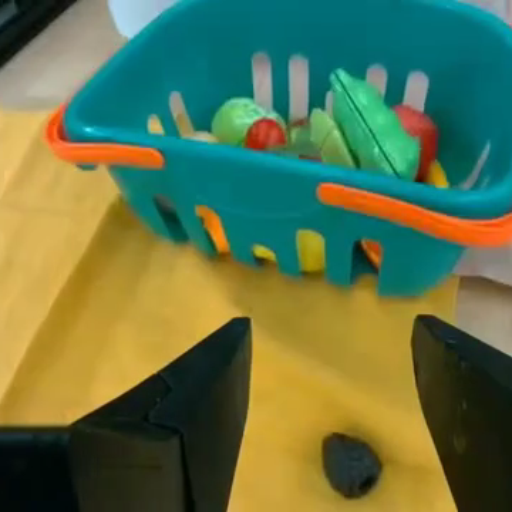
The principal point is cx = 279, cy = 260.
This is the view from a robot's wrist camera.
Operator: in camera coordinates (x forward, y left, z up), what is the position of the small black bumpy toy berry? use centimeters.
Robot: (19.3, -3.1, -8.7)
